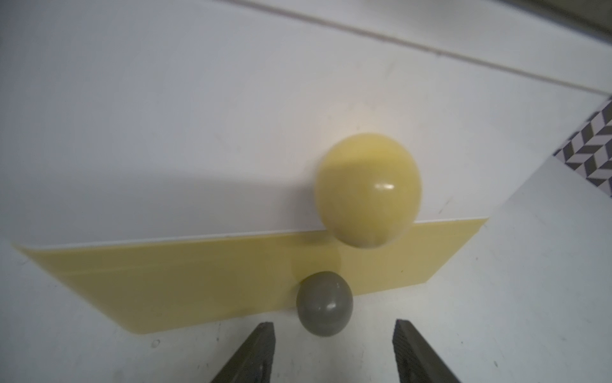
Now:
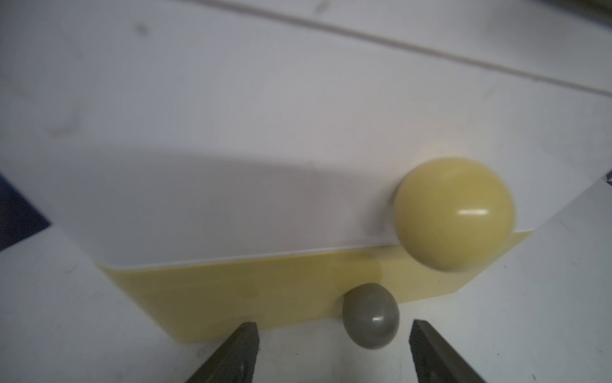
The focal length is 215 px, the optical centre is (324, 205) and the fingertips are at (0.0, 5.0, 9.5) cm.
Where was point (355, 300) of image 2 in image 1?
[309, 287]
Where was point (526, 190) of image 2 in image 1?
[468, 174]
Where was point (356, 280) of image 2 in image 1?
[311, 267]
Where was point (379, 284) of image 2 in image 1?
[335, 272]
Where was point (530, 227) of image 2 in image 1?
[485, 214]
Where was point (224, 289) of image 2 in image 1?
[167, 274]
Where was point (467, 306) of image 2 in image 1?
[435, 297]
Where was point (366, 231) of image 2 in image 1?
[298, 214]
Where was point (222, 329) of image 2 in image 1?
[174, 318]
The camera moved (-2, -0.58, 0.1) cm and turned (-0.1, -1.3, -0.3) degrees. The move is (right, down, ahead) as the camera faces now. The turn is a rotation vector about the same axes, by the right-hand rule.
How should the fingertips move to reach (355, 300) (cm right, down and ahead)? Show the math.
In image 1: (309, 287)
Lens distortion: small
Without the rotation = (309, 287) rotated by (0.1, 1.3, 0.3) degrees = (313, 286)
Parallax in x = 313 - 355 = -42 px
Pixels from centre = 313 - 324 = -11 px
Depth = (focal length * move right - pixels from centre * move ahead) / parallax = (215 * (-2) - (-11) * 0.1) / (-42) = (-430 - (-1.1)) / (-42) = -428.9 / (-42) = 10.2 cm
Right of the camera: about 1.5 cm
Down from the camera: about 4.2 cm
Offset = (right, down, depth) - fingertips = (1.5, 4.2, 10.2) - (0.0, 5.0, 9.5) = (1.5, -0.8, 0.7) cm
Between the fingers? maybe
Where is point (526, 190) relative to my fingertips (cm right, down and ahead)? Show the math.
In image 1: (468, 174)
Lens distortion: small
Without the rotation = (468, 174) rotated by (0.1, 1.3, 0.3) degrees = (475, 174)
Parallax in x = 475 - 526 = -51 px
Pixels from centre = 475 - 324 = 151 px
Depth = (focal length * move right - pixels from centre * move ahead) / parallax = (215 * (-2) - 151 * 0.1) / (-51) = (-430 - 15.1) / (-51) = -445.1 / (-51) = 8.7 cm
Right of the camera = (x - centre x) * depth / focal length = (526 - 324) * 8.7 / 215 = 8.2 cm
Down from the camera = (y - centre y) * depth / focal length = (190 - 205) * 8.7 / 215 = -0.6 cm
Offset = (right, down, depth) - fingertips = (8.2, -0.6, 8.7) - (0.0, 5.0, 9.5) = (8.2, -5.6, -0.8) cm
Between the fingers? no
